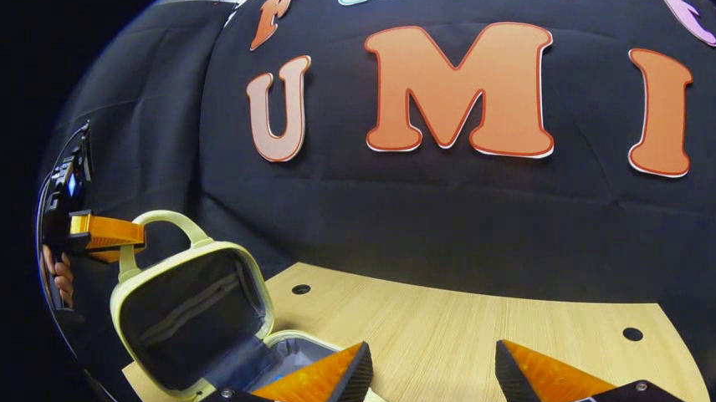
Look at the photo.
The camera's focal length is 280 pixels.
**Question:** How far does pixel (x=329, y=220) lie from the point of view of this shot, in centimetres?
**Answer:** About 68 cm

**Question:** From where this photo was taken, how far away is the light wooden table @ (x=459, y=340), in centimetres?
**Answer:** About 43 cm

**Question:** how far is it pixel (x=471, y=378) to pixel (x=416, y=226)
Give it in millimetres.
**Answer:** About 359 mm

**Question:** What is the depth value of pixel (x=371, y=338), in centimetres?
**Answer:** About 48 cm

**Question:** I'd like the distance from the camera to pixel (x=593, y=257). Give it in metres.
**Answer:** About 0.39 m

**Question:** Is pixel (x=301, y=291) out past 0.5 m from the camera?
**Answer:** Yes

